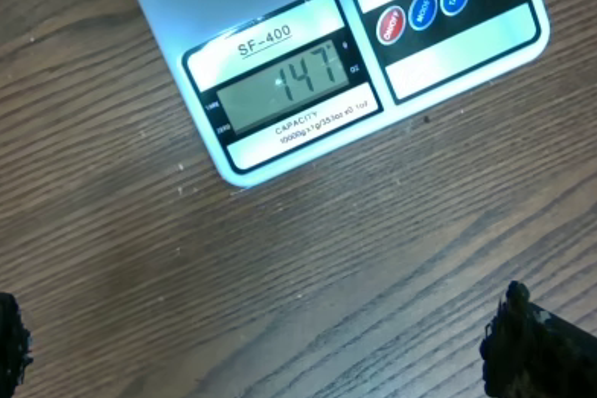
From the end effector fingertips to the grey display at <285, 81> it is 126 millimetres.
